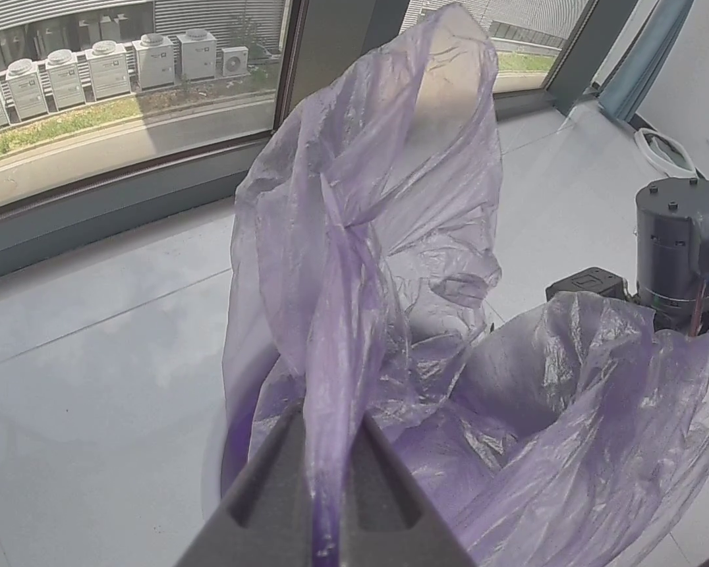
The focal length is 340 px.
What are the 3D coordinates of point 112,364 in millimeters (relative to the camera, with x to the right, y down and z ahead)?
(-304, 115, 377)

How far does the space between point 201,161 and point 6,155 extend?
31.8cm

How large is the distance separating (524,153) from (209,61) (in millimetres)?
974

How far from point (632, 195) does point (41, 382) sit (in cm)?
177.0

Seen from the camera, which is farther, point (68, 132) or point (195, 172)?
point (195, 172)

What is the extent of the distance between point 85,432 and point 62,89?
446mm

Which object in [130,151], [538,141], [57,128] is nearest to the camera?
[57,128]

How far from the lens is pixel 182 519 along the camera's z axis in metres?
0.321

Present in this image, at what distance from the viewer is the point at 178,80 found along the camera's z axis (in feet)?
1.359

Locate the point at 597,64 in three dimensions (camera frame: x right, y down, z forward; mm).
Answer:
(1139, -925, 1181)

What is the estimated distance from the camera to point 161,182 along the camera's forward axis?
485 mm

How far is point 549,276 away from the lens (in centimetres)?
71.0

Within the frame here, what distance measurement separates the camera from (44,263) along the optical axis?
398mm

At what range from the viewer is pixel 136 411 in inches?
14.22

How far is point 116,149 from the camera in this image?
1.434 ft

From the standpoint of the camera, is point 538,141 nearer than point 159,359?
No

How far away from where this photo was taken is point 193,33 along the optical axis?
368 millimetres

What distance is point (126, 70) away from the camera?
35.1cm

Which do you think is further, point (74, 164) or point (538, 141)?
point (538, 141)

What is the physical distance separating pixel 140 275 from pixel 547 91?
179.5 centimetres

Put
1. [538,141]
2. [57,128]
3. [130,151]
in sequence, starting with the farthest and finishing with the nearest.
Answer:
[538,141], [130,151], [57,128]

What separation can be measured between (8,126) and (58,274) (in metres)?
0.228

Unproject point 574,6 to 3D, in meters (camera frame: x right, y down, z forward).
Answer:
(0.910, -1.028, 0.957)
